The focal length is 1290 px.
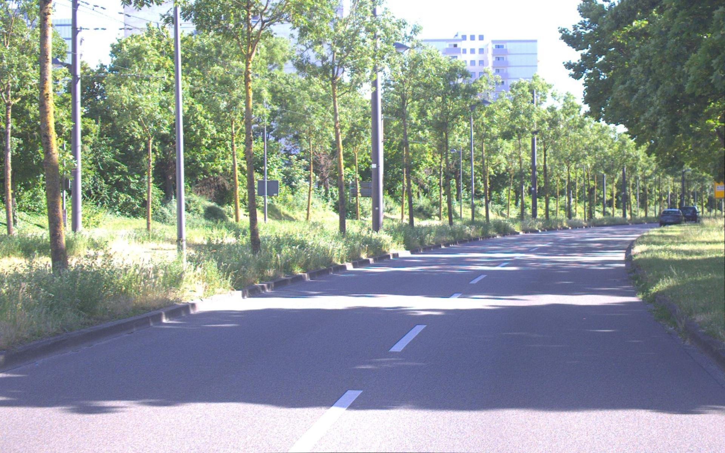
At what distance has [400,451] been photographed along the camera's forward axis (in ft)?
26.9

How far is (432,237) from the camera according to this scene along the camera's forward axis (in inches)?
1681

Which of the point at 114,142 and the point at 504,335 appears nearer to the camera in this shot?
the point at 504,335

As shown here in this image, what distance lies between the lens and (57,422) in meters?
9.16

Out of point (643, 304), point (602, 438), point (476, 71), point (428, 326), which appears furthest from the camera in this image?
point (476, 71)

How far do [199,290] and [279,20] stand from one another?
28.6ft

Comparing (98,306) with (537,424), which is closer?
(537,424)

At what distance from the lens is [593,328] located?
1687 centimetres

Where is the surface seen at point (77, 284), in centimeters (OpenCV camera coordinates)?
(-315, 69, 1447)

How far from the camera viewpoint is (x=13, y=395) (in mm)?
10405

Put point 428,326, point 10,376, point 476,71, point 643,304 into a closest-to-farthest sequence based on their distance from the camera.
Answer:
point 10,376, point 428,326, point 643,304, point 476,71

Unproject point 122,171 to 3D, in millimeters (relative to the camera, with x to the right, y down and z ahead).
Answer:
(-14661, -3112, 79899)

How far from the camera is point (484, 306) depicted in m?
19.8

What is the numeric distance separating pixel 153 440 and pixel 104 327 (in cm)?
597

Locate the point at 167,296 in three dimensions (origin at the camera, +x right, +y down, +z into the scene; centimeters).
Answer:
(-255, 98, 1706)

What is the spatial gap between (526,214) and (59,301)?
55.3 metres

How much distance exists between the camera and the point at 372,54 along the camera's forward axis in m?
35.4

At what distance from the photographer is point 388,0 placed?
3478 centimetres

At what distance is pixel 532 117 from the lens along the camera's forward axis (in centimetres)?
7407

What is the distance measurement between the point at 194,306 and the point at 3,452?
934 cm

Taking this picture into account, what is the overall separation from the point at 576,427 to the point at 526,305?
35.3 ft

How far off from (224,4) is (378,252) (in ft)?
30.5

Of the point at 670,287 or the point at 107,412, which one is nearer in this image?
the point at 107,412
